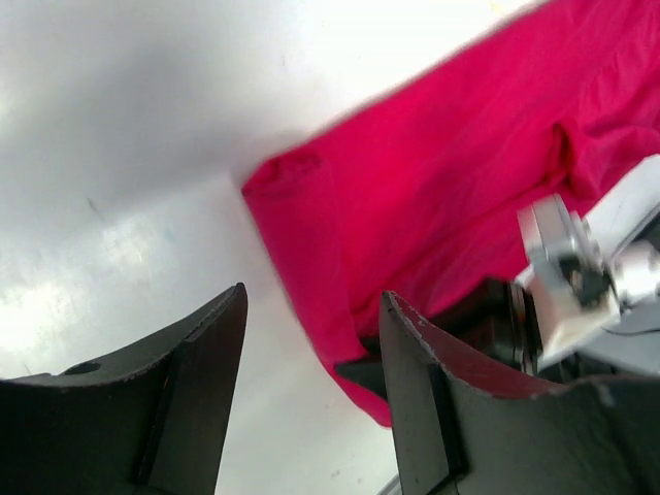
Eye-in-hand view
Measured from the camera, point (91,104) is 17 cm away.
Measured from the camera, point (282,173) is 22 cm away.
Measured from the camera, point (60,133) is 16 cm away.
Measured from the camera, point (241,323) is 14 cm away.
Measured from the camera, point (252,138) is 21 cm away.
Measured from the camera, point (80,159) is 17 cm away.
